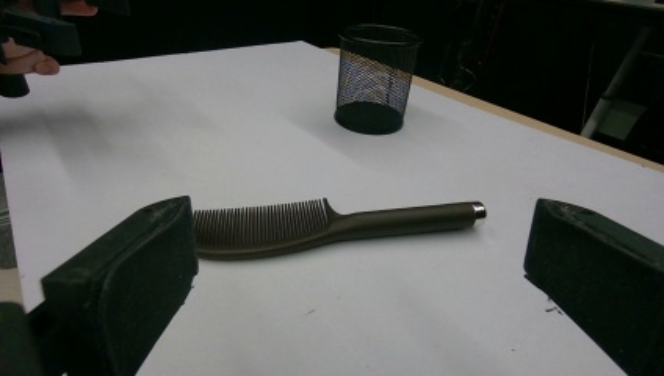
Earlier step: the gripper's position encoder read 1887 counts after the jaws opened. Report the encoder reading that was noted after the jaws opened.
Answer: The encoder read 1887 counts after the jaws opened.
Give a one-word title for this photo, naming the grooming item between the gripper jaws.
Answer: Comb
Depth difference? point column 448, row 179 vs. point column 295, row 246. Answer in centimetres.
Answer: 8.9 cm
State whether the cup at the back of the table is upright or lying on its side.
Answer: Upright
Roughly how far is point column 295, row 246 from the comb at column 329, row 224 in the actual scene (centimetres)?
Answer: 2.8 cm
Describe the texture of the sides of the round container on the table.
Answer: Open wire mesh
